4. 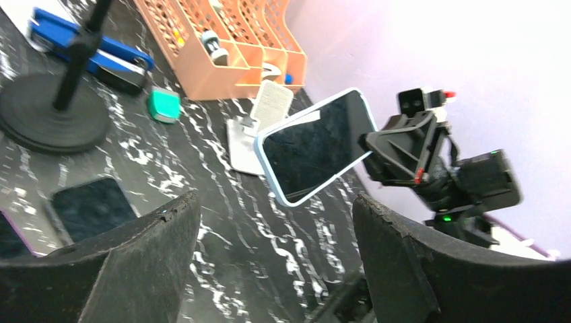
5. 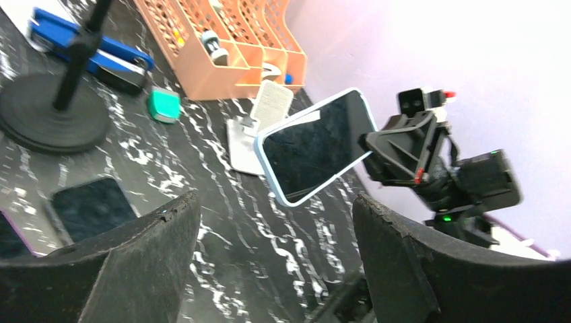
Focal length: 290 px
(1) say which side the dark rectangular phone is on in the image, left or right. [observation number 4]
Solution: left
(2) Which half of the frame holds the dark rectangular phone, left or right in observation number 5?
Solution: left
